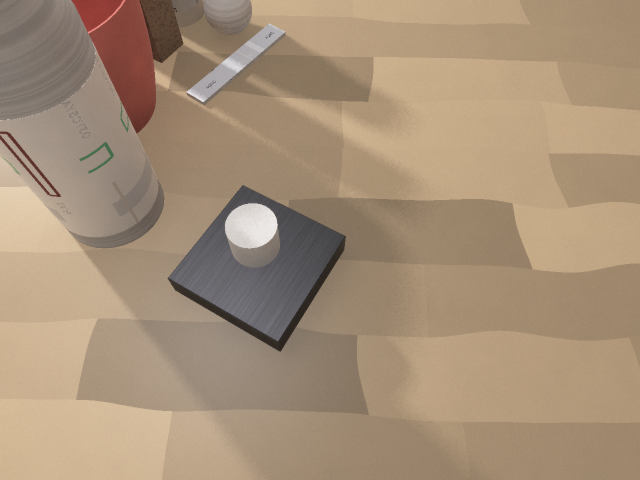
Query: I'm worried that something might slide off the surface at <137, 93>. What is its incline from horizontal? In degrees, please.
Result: 81 deg
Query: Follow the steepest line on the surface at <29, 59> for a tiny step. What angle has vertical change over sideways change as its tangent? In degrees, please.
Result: 63 deg
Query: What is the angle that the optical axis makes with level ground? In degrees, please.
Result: 61 deg
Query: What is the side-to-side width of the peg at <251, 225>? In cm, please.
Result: 3.0 centimeters
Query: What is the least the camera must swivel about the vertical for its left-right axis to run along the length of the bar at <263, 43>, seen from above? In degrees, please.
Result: 54 deg
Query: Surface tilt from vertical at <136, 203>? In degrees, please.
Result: 0 deg
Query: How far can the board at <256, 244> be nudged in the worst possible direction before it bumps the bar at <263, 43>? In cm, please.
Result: 9.6 centimeters
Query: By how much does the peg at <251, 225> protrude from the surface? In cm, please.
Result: 2.4 centimeters
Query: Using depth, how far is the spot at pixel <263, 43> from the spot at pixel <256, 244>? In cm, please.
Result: 21.7 centimeters
